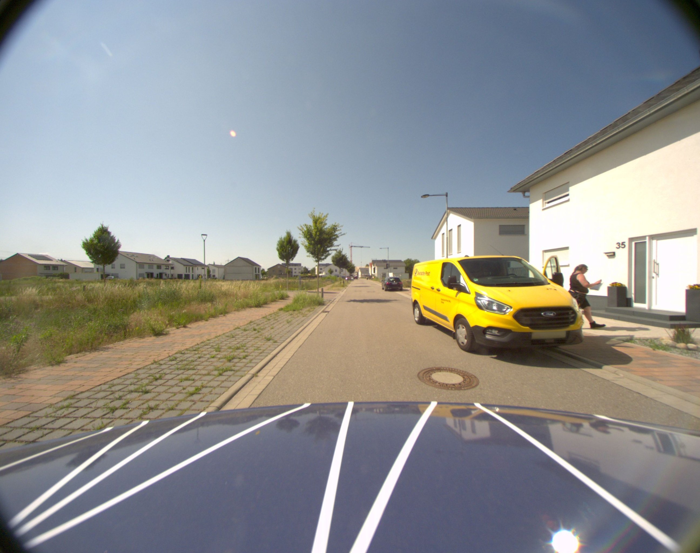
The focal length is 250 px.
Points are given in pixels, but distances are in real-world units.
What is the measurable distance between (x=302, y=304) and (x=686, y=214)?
13.3m

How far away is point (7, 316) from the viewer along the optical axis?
491 inches

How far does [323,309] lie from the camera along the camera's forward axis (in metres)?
13.0

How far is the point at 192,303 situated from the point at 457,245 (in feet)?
63.1

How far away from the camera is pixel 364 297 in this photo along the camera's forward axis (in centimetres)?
1883

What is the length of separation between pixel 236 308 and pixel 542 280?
1077 centimetres

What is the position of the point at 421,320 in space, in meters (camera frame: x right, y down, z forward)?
(2.14, 1.24, 7.46)

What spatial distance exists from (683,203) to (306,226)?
49.1 feet

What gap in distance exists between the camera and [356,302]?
1620cm

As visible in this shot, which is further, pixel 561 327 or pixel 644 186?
pixel 644 186

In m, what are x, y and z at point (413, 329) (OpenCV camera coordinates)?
(1.96, 1.57, 7.79)

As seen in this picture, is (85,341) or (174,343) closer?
(85,341)

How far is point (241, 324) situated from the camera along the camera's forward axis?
8.65 m

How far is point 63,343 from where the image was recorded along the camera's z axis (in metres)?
5.52

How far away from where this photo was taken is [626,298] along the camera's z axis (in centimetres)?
774

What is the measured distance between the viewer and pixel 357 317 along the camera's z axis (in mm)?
10271

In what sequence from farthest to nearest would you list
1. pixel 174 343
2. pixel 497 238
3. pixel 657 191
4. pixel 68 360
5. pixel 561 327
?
pixel 497 238 > pixel 657 191 > pixel 174 343 > pixel 68 360 > pixel 561 327

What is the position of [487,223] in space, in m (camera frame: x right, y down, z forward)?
(9.74, -3.97, 17.65)

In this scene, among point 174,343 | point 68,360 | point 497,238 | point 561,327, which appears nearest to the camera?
point 561,327

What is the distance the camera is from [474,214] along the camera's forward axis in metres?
18.9

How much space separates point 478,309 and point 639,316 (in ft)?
21.1

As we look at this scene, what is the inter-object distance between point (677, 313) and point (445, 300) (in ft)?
22.4
